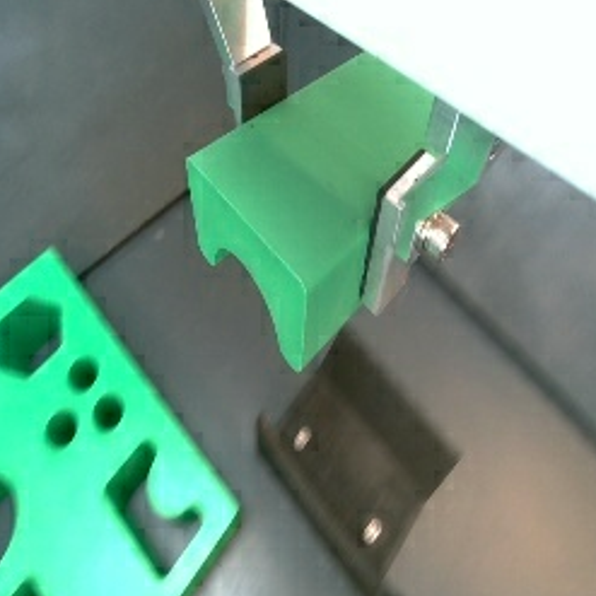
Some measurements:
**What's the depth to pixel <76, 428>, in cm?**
Roughly 29.0 centimeters.

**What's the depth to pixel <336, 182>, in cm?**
Roughly 13.2 centimeters.

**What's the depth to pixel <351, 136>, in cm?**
Roughly 14.6 centimeters.

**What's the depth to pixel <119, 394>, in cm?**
Roughly 27.4 centimeters.

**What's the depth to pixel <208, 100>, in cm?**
Roughly 40.5 centimeters.

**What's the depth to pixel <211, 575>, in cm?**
Roughly 28.0 centimeters.

